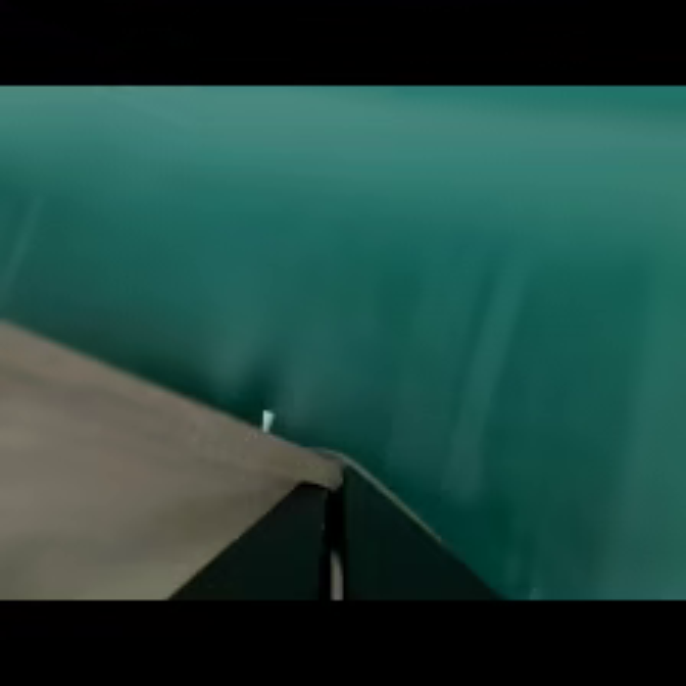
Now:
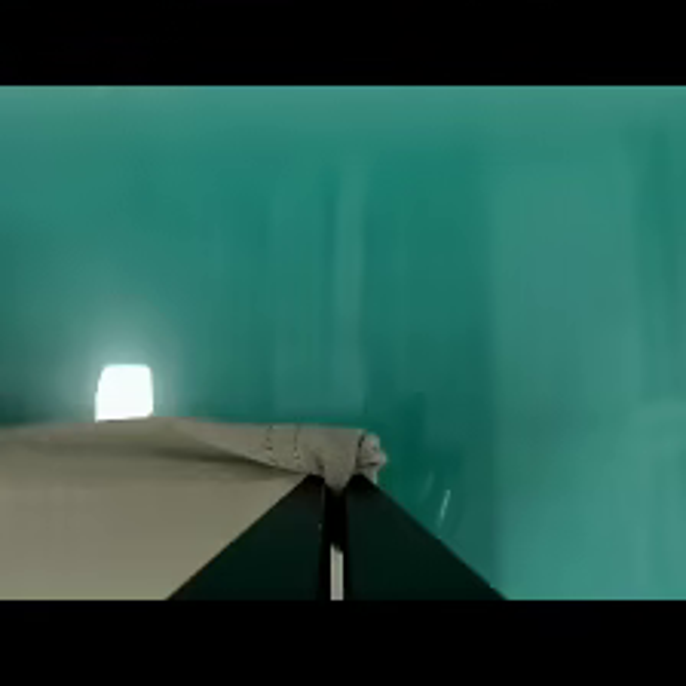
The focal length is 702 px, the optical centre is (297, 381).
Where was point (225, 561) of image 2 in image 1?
on the gripper
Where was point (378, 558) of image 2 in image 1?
on the gripper
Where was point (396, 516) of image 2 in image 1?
on the gripper
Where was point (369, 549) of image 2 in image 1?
on the gripper
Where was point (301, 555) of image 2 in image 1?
on the gripper
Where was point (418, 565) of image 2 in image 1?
on the gripper
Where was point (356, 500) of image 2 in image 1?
on the gripper
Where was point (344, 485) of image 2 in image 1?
on the gripper
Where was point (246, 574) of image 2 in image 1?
on the gripper
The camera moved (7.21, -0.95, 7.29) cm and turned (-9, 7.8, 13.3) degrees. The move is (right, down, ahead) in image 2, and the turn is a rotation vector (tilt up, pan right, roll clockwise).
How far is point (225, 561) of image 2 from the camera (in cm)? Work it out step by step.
Same point in image 1: it moves with the camera, so can't triangulate
Estimated depth ~ 11.4 cm
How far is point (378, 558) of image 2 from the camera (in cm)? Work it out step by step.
Same point in image 1: it moves with the camera, so can't triangulate
Estimated depth ~ 11.7 cm
